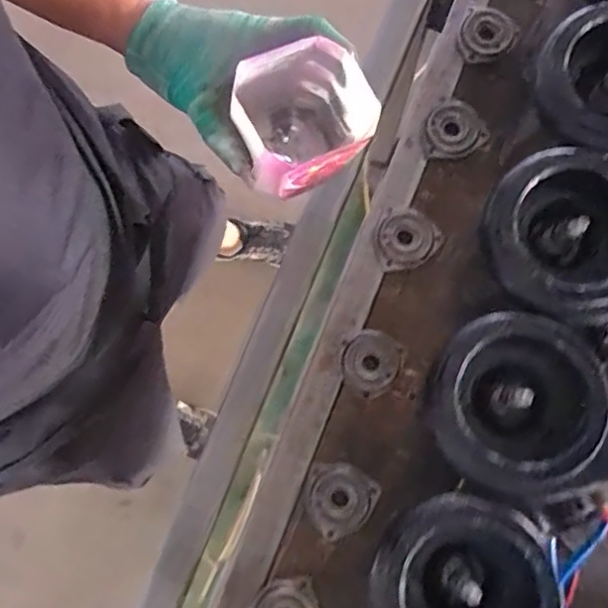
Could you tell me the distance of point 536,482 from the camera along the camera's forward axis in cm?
37.6

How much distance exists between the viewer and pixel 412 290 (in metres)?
0.584

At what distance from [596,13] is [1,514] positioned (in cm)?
142.5

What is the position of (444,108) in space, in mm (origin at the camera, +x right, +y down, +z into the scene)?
(147, -203, 609)

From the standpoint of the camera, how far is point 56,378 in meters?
0.430

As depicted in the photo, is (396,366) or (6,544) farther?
(6,544)

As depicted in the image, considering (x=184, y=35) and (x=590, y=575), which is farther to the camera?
(x=590, y=575)

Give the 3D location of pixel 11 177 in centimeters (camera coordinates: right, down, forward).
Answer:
(-15.1, -6.6, 30.4)

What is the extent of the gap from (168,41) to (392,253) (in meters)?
0.295

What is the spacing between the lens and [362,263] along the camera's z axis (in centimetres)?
59.9

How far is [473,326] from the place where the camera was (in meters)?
0.405

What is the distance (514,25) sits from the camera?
635 millimetres

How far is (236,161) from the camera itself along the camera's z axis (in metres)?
0.397

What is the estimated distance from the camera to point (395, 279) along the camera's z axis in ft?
1.934

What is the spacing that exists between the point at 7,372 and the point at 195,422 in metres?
0.934

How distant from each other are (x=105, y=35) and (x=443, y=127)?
1.126 feet

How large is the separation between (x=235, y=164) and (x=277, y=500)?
1.095ft

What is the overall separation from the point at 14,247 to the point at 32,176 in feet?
0.136

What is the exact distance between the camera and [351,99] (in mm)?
416

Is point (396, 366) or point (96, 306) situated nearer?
point (96, 306)

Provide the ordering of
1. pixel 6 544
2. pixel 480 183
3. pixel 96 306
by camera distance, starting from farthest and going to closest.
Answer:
pixel 6 544, pixel 480 183, pixel 96 306

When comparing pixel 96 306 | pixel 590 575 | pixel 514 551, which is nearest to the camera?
pixel 514 551

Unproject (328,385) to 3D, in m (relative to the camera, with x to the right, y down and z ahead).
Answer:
(0.024, 0.080, 0.576)
